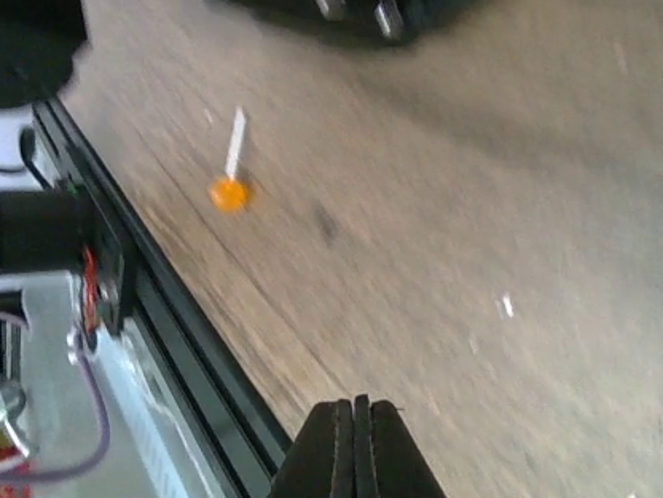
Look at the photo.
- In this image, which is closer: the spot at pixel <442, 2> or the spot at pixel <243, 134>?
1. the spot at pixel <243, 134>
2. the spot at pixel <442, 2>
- 2
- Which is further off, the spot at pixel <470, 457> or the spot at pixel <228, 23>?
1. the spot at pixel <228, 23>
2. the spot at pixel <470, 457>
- 1
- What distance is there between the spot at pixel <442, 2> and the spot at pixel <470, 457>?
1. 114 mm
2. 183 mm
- 1
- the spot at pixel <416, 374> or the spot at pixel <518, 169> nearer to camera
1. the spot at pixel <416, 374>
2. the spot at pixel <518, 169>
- 2
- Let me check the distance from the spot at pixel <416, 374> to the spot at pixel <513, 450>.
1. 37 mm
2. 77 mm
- 1
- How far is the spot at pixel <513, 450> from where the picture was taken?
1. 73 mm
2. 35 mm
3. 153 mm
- 3
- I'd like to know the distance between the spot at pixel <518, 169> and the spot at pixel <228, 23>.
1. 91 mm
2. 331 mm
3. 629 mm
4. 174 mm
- 4
